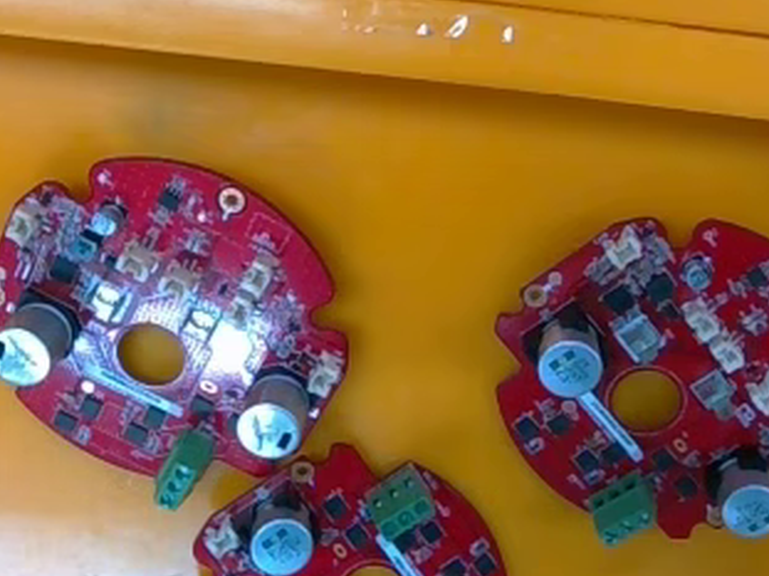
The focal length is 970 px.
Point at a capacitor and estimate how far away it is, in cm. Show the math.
Pixel: (273, 419)
Edges: (258, 457), (289, 379)
Size in the image = sqrt((289 - 258)**2 + (457 - 379)**2) = 84 px
Physical size ~ 2.0 cm
Depth = focal length * physical size / size in the image = 970 * 2.0 / 84 = 23.1 cm
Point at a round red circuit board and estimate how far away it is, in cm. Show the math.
Pixel: (236, 288)
Edges: (8, 223), (320, 414)
Size in the image = sqrt((320 - 8)**2 + (414 - 223)**2) = 366 px
Physical size ~ 9.0 cm
Depth = focal length * physical size / size in the image = 970 * 9.0 / 366 = 23.9 cm
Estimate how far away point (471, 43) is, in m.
0.177
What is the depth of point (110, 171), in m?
0.231
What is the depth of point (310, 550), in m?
0.247
